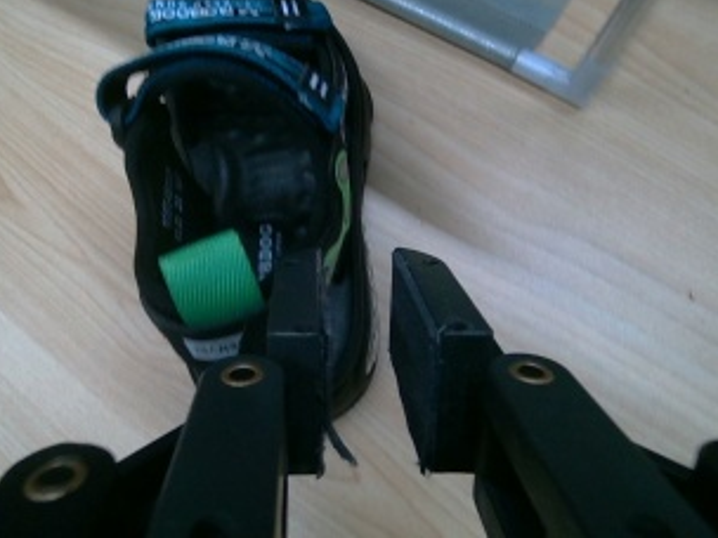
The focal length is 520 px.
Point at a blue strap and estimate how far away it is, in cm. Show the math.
Location: (178, 15)
Edges: (147, 21), (329, 17)
Span in pixels = sqrt((329 - 147)^2 + (21 - 17)^2) = 182 px
True span: about 6.5 cm
Distance = focal length * true span / span in pixels = 520 * 6.5 / 182 = 18.6 cm
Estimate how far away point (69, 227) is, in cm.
22.9
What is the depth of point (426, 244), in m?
0.21
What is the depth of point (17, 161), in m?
0.24
